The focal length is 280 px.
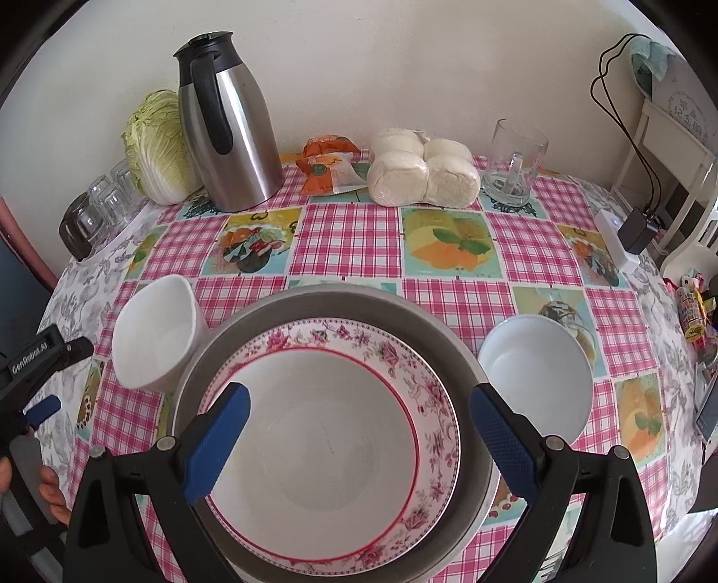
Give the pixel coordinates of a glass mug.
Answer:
[516,162]

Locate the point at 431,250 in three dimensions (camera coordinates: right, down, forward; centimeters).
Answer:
(8.4, -6.6, 30.1)

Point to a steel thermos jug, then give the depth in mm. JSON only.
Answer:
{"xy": [229, 130], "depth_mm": 234}

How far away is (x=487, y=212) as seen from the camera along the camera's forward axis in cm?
34.1

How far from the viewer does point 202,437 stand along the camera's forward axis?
0.230 ft

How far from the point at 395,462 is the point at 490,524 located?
0.113 meters

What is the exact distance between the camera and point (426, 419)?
0.563 ft

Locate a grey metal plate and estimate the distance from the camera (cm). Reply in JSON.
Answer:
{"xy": [341, 298], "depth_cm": 21.1}

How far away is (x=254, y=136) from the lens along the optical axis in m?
0.298

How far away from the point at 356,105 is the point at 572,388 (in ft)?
1.709

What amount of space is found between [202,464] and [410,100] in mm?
545

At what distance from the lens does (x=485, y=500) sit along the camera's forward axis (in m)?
0.122

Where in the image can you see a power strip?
(614, 242)

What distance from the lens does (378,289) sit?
210 mm

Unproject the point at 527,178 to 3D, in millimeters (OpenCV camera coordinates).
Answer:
(237, -182, 300)

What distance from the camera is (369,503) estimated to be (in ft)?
0.502

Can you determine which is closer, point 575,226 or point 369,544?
point 369,544

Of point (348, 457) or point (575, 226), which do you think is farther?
point (575, 226)

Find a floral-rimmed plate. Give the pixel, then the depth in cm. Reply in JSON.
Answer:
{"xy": [431, 395], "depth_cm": 17.2}

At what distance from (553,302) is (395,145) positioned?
275 millimetres

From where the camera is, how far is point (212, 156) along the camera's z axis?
0.291 m

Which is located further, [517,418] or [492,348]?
[492,348]

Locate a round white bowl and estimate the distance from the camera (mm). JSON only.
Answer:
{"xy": [536, 377], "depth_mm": 197}
